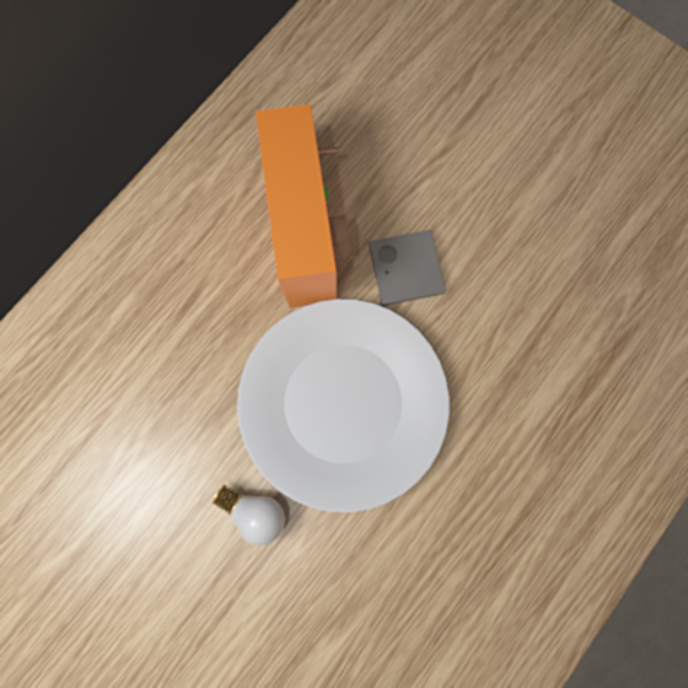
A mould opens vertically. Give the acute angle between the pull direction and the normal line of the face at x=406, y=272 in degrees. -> 0
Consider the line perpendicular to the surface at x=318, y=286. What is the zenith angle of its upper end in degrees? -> 90
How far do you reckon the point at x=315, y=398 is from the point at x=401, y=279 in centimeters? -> 17.9
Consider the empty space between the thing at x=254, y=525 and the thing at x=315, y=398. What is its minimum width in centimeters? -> 1.1
